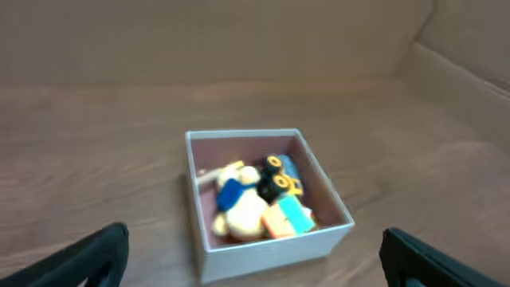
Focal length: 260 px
- How far should the hand move laterally to line up with the container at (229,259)?
- Left: 30 mm.
- What's the range from the camera to the container?
- Approx. 291 mm.
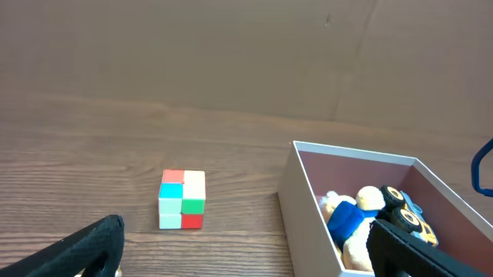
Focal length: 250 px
- How far should the hand move laterally to line up with the cube at (182,191)?
- Left: 72 mm.
- What's the range from the camera to the cube at (182,191)?
- Approx. 277 mm.
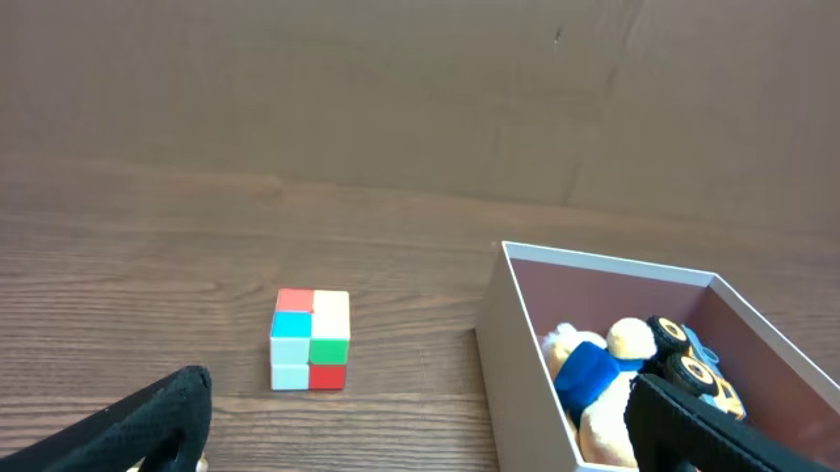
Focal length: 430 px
- How far should the hand move laterally to line up with the cube at (310,323)?
- Left: 73 mm.
- What's the range from the camera to the cube at (310,323)?
- Approx. 280 mm.
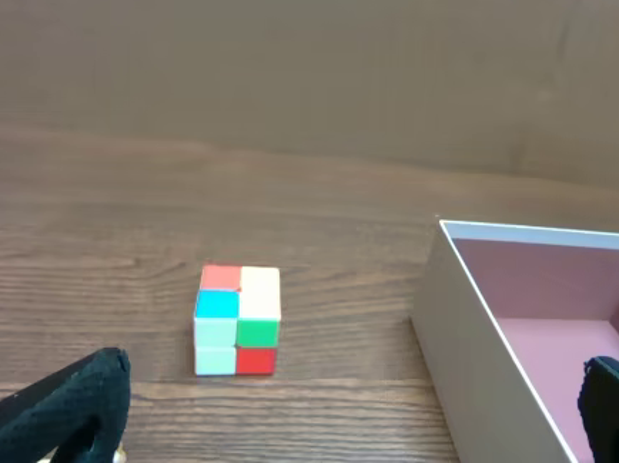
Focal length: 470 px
- How far should the hand move laterally to line up with the cube at (237,305)?
- Left: 72 mm.
- What's the range from the camera to the cube at (237,305)?
- Approx. 277 mm.
